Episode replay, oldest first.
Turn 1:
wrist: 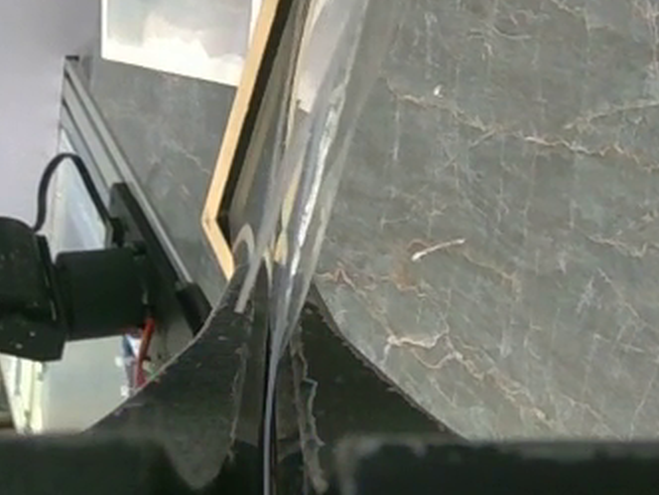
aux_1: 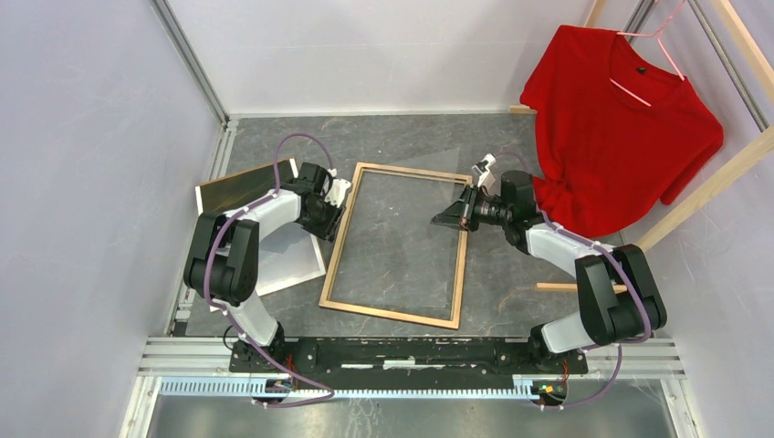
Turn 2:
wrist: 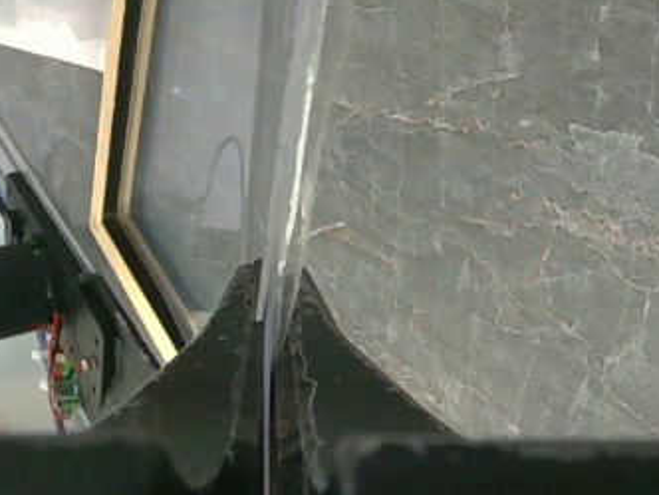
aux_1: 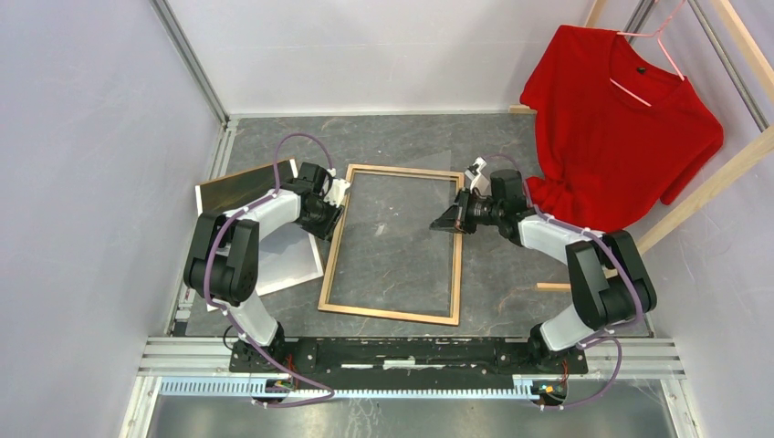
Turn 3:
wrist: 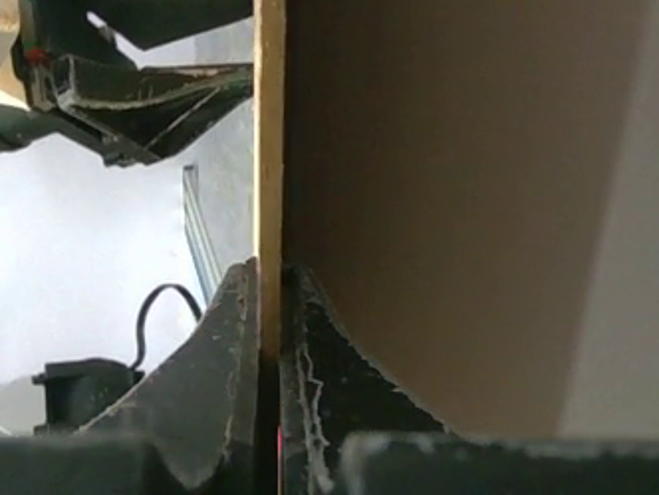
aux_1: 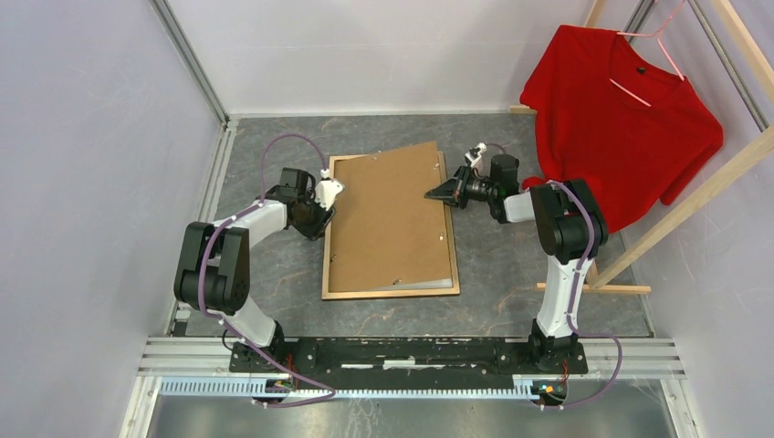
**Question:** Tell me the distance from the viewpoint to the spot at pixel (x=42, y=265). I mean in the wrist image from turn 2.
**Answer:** 568 mm

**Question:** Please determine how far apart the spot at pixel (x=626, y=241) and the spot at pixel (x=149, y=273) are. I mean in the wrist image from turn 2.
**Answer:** 282 mm

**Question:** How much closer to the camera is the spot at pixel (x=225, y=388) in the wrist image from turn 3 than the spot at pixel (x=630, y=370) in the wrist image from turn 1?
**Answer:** 165 mm

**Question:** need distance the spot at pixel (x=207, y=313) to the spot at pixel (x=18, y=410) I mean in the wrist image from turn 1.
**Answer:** 723 mm

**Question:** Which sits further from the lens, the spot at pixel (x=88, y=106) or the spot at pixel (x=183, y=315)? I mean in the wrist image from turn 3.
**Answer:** the spot at pixel (x=183, y=315)

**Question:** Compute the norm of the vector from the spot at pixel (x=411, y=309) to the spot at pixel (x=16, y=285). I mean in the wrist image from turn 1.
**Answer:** 291 mm

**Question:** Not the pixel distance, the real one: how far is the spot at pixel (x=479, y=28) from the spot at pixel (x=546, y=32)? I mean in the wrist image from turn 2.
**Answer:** 23 mm

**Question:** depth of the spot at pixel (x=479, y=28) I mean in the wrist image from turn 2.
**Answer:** 228 mm

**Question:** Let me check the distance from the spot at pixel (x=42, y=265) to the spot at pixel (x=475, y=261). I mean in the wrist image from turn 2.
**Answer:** 396 mm

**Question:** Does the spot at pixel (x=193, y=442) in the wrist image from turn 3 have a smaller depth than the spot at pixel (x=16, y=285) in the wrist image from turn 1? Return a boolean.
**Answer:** true

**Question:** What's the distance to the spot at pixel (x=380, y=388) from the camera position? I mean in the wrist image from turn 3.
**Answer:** 91 mm

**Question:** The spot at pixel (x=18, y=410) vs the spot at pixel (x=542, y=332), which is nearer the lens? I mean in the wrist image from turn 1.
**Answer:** the spot at pixel (x=542, y=332)

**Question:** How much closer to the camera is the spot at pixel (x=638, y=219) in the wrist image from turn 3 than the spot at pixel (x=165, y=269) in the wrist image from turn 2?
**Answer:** 249 mm

